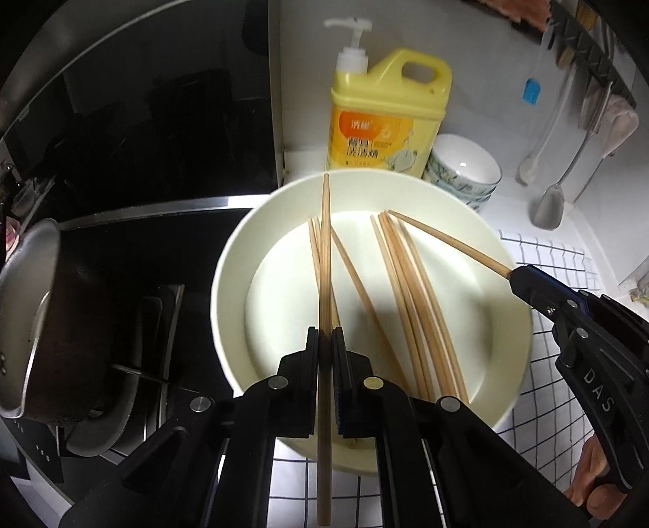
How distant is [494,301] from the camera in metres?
0.232

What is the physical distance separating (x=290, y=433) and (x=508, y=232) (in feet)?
1.364

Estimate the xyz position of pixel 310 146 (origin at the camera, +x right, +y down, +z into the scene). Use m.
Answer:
(-0.022, -0.196, 0.358)

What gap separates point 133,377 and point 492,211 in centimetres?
56.5

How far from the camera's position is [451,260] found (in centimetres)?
27.4

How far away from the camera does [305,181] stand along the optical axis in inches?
9.69

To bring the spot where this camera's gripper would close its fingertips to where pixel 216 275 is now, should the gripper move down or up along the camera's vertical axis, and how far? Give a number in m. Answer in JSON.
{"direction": "up", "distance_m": 0.032}

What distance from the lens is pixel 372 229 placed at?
0.947ft

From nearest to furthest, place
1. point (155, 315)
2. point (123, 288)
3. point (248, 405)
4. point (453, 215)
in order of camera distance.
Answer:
point (248, 405) < point (123, 288) < point (155, 315) < point (453, 215)

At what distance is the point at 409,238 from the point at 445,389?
17.5 centimetres

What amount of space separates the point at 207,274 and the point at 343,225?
17.1 centimetres

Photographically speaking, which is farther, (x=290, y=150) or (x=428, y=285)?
(x=290, y=150)

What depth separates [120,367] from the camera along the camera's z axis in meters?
0.151

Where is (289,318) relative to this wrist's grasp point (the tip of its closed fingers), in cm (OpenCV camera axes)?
(-3.3, 0.8, 9.6)

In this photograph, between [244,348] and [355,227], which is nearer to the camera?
[244,348]

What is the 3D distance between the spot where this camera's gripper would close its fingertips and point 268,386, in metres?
0.058

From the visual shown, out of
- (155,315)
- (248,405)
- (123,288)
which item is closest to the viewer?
(248,405)

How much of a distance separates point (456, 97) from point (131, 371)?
515 mm

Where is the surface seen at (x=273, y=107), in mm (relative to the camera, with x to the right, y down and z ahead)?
(-58, -186, 234)

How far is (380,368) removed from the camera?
206mm

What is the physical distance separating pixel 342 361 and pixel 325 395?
3.0 centimetres

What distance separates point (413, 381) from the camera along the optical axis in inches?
7.80

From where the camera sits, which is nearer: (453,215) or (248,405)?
(248,405)

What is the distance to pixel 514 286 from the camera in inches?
4.69

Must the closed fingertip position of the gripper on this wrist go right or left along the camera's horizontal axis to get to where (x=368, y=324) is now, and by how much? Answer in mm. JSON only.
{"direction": "right", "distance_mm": 41}

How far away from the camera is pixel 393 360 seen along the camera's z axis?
21.0 centimetres

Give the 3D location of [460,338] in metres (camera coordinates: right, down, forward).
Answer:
(0.139, 0.068, 0.223)
